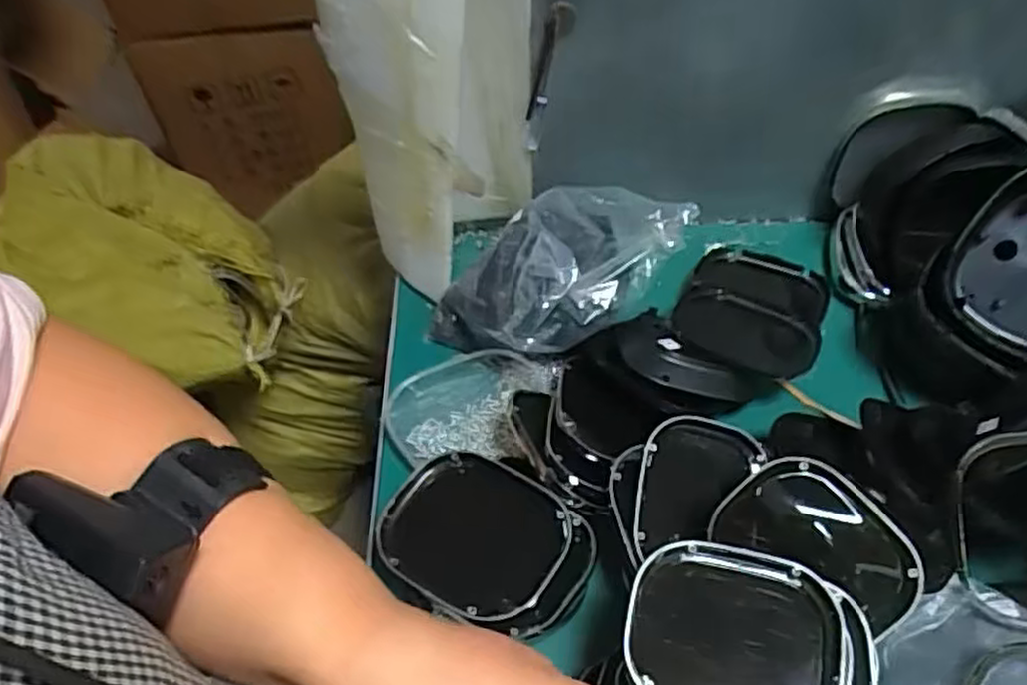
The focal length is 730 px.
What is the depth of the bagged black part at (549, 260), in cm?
69.2
